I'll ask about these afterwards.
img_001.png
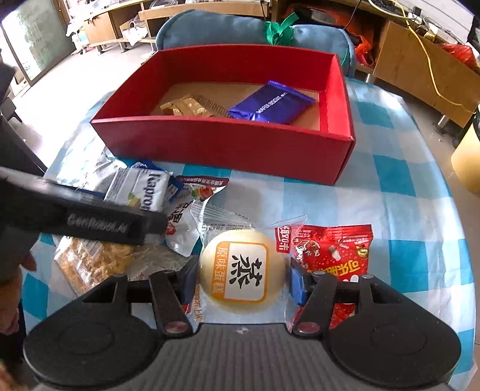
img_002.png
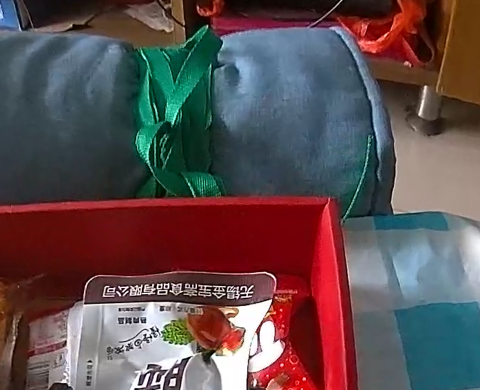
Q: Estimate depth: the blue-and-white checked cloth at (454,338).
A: The distance between the lens and the blue-and-white checked cloth at (454,338) is 0.261 meters.
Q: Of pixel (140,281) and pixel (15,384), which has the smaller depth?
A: In this photo, of pixel (140,281) and pixel (15,384), the one closer to the camera is pixel (140,281).
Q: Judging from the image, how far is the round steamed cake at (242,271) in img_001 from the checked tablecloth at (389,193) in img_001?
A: The round steamed cake at (242,271) in img_001 and the checked tablecloth at (389,193) in img_001 sit about 0.197 meters from each other.
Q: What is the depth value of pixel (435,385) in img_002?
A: The distance from the camera to pixel (435,385) in img_002 is 0.242 meters.
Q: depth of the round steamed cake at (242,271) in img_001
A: The photo places the round steamed cake at (242,271) in img_001 at a depth of 0.115 meters.
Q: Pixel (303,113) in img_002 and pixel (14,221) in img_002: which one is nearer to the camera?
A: From the camera's viewpoint, the closer of pixel (303,113) in img_002 and pixel (14,221) in img_002 is pixel (14,221) in img_002.
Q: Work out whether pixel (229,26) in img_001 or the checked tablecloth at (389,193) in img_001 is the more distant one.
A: Of pixel (229,26) in img_001 and the checked tablecloth at (389,193) in img_001, the one with the larger depth is pixel (229,26) in img_001.
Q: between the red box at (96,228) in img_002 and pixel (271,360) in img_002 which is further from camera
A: For the red box at (96,228) in img_002 versus pixel (271,360) in img_002, the deeper object is the red box at (96,228) in img_002.
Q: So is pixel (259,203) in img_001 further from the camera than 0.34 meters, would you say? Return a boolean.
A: False
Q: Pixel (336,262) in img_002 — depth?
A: The range from the camera to pixel (336,262) in img_002 is 0.217 meters.
